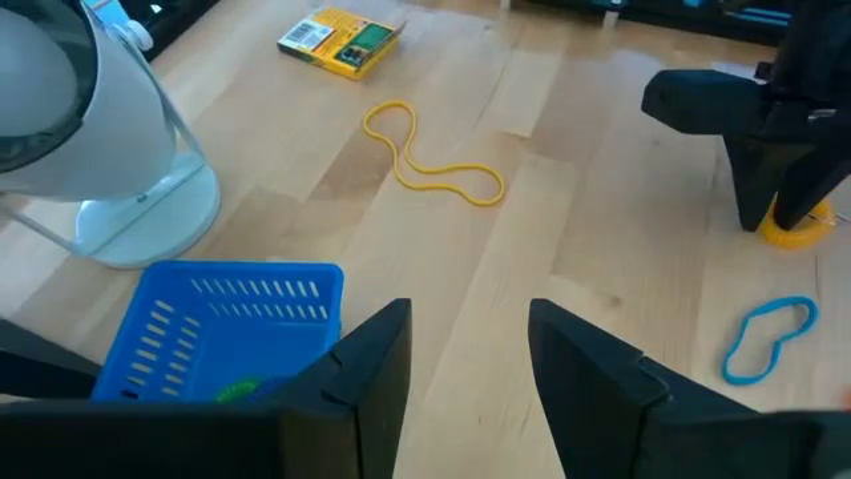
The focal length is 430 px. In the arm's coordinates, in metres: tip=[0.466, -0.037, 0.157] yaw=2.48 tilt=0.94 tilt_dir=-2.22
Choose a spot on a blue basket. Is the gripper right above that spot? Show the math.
Blue basket: pixel (229, 323)
Going straight down, the gripper lands at: (453, 435)
Gap right in the picture ~ -0.143 m
Gap up in the picture ~ 0.067 m
Picture right, in the arm's axes = (cos(yaw), sin(yaw)) = (cos(2.48), sin(2.48)) = (-0.789, 0.614)
Picture up, in the arm's axes = (-sin(yaw), cos(yaw)) = (-0.614, -0.789)
Move = gap right * picture right + gap up * picture up = -0.143 * (-0.789, 0.614) + 0.067 * (-0.614, -0.789) = (0.072, -0.141) m
New position = tip + move = (0.466, -0.037) + (0.072, -0.141) = (0.538, -0.178) m
Distance to move = sqrt(0.072**2 + (-0.141)**2) = 0.158 m
Lined up (within 0.02 m)? 0.158 >= 0.02, so no
